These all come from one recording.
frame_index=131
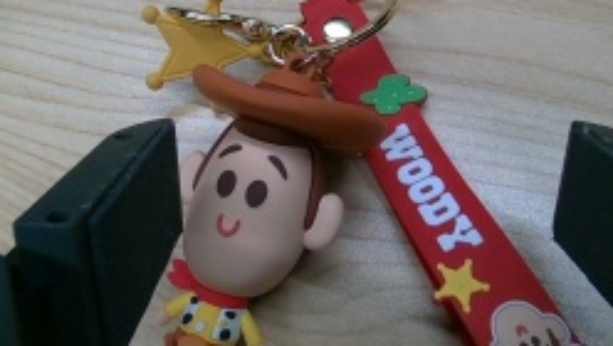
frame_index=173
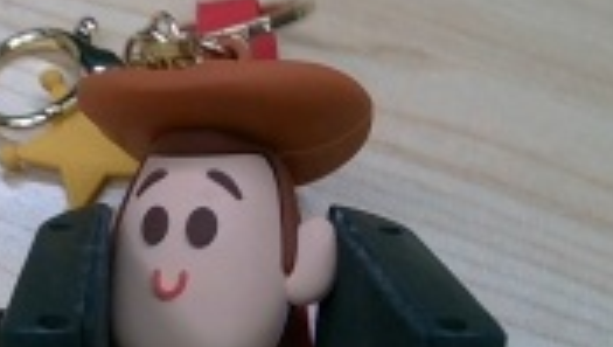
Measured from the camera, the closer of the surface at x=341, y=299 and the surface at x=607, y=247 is the surface at x=341, y=299.
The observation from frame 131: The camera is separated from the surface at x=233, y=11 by 0.147 m.
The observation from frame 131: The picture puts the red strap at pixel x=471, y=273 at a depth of 0.103 m.
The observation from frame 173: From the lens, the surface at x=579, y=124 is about 0.154 m away.
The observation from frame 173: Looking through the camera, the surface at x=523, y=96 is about 0.155 m away.
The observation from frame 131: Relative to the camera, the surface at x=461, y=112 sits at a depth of 0.127 m.
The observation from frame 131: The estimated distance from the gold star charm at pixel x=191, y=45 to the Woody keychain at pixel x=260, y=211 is 0.050 m.
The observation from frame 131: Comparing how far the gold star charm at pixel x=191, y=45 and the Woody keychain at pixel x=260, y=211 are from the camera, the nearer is the Woody keychain.
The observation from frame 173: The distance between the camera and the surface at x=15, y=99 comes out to 0.135 m.
